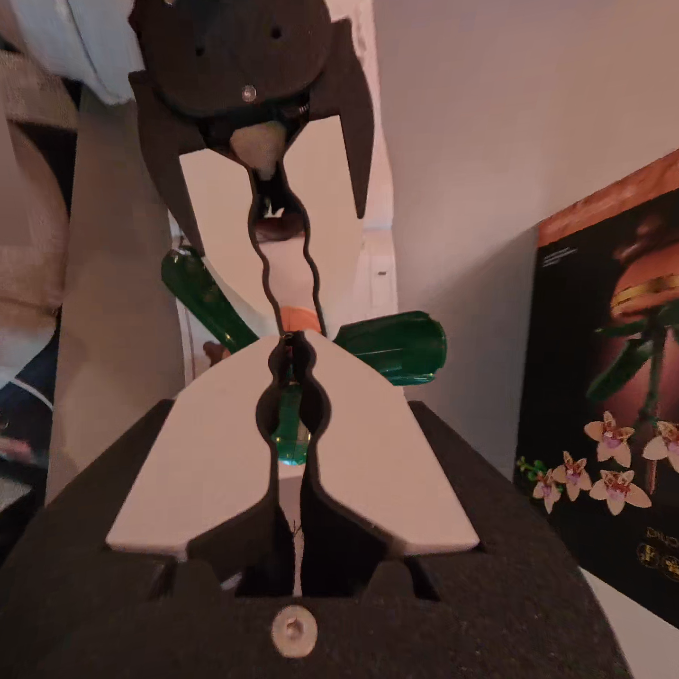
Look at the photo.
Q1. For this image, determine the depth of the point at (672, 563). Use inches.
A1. Its depth is about 8.3 inches.

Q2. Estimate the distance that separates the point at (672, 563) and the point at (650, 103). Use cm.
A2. 38.6 centimeters or so.

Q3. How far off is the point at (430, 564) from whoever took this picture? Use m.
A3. The depth is 0.061 meters.

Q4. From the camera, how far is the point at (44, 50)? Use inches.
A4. It's roughly 9.4 inches from the lens.

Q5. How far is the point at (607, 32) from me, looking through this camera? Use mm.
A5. 388 millimeters.

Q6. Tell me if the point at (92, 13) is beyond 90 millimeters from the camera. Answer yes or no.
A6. yes

